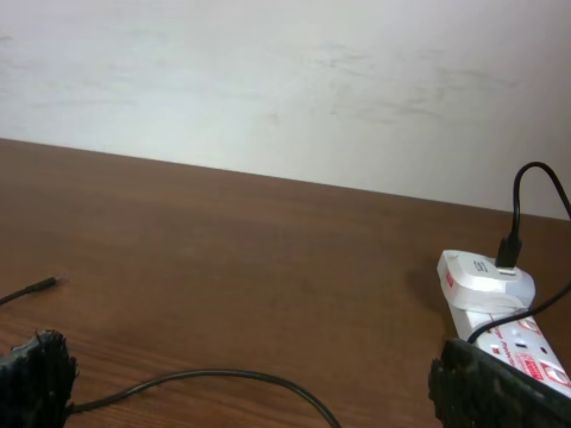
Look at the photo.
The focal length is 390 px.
Say the depth of the point at x=502, y=385. 7.4 cm
I need to know which is nearer the camera, the point at x=257, y=143 or the point at x=73, y=303. the point at x=73, y=303
depth of the point at x=242, y=358 30.7 cm
Judge whether the point at x=346, y=369 lies more than 40 cm away from the camera. no
What is the distance between the camera and the point at x=152, y=65? 57.9 cm
The point at x=268, y=381 — depth? 29.1 cm
